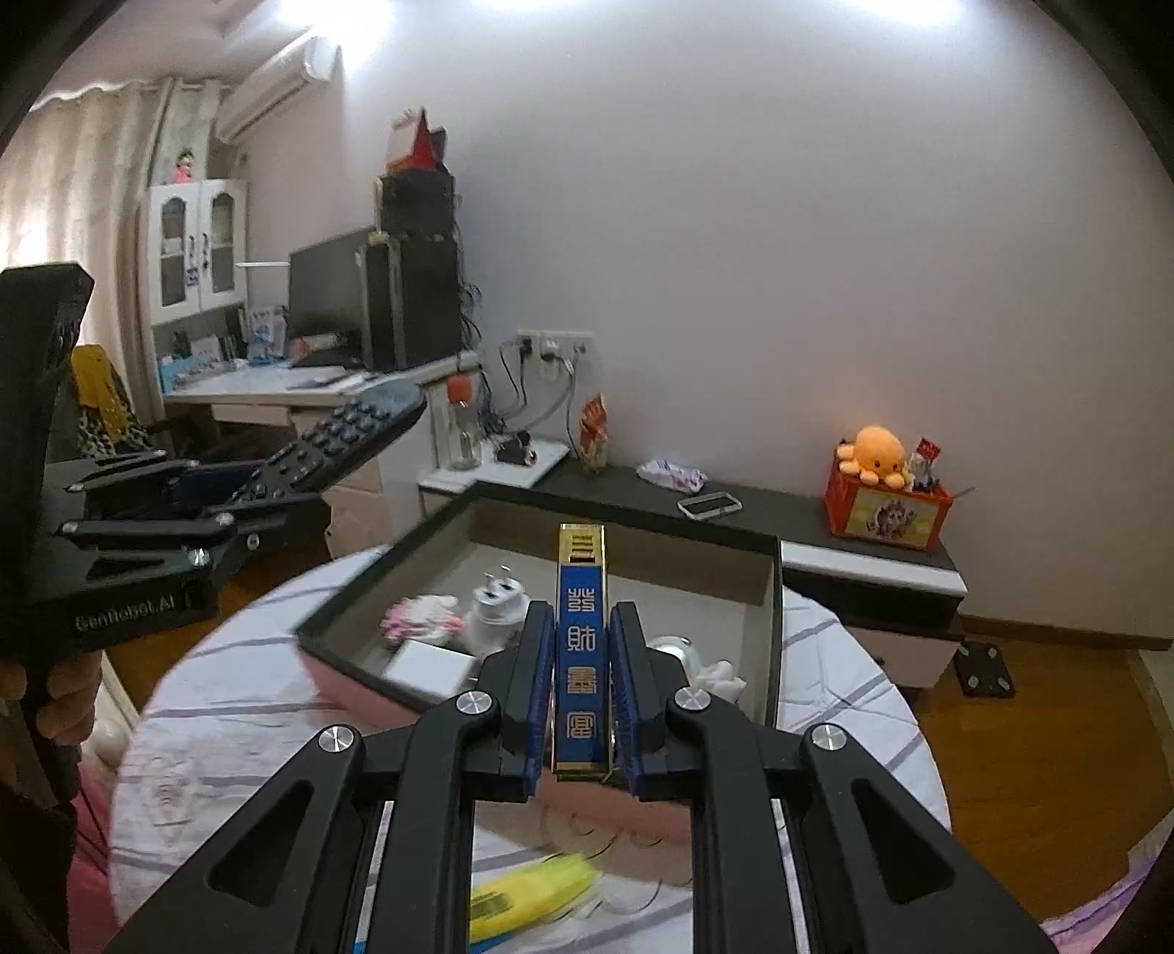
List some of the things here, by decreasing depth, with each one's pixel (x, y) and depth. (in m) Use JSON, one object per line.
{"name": "black computer monitor", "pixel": [328, 291], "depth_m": 1.284}
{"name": "glass bottle", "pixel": [465, 434], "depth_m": 1.211}
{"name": "white smartphone", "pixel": [720, 503], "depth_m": 1.161}
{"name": "red box", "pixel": [915, 519], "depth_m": 0.922}
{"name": "orange octopus plush toy", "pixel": [876, 456], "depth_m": 0.918}
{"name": "pink storage box", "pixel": [719, 588], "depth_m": 0.360}

